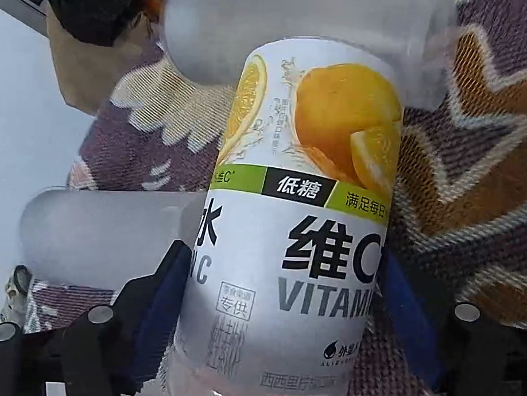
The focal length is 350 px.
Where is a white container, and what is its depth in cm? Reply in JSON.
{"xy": [293, 226], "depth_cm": 9.0}
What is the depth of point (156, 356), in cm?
7.8
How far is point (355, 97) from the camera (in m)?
0.099
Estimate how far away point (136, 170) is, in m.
0.293
